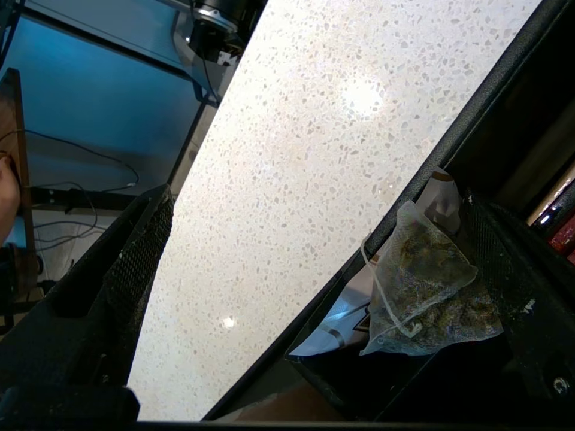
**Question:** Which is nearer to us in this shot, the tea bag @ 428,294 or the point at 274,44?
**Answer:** the tea bag @ 428,294

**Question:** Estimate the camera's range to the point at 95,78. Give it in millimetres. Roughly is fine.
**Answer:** roughly 1443 mm

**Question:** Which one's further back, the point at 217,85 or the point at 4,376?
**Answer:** the point at 217,85

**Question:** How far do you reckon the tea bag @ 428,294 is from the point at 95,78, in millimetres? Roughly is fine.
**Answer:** roughly 1609 mm

